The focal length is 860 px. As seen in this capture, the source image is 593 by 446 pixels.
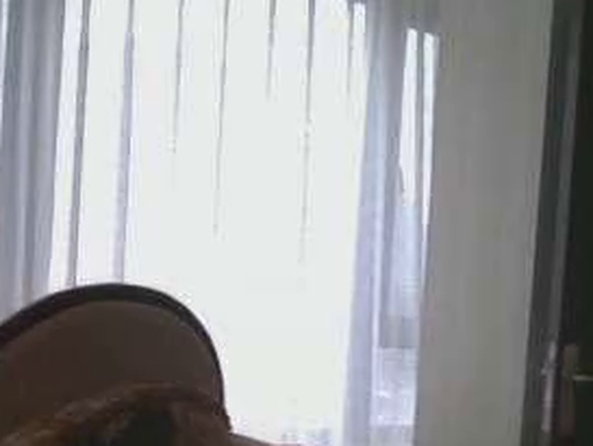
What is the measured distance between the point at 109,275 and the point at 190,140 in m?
0.520

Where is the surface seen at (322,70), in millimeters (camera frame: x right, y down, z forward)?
(77, -529, 3131)

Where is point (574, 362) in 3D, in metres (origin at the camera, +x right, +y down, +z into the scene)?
(0.704, 0.362, 2.300)

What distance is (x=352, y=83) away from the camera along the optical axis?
3.211m

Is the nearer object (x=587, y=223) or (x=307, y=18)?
(x=587, y=223)

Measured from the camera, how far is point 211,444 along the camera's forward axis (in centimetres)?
178.1

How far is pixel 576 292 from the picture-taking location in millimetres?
2315

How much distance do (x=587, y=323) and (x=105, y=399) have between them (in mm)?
1292

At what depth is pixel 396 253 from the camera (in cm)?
331.4

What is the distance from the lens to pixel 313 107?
3105 mm

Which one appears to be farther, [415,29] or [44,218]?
[415,29]

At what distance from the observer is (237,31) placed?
2.926 m

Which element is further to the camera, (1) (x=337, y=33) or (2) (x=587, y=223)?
(1) (x=337, y=33)

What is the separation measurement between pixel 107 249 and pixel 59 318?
74.5 cm

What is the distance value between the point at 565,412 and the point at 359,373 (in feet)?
3.340

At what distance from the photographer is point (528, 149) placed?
8.043 ft

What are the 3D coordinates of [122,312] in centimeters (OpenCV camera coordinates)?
(-40.8, 20.6, 196.4)

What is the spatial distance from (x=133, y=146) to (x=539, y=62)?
118.2cm

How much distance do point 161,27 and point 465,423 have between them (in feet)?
5.011

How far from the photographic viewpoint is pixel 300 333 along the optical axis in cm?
303.0

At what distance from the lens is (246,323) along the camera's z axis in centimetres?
290.1
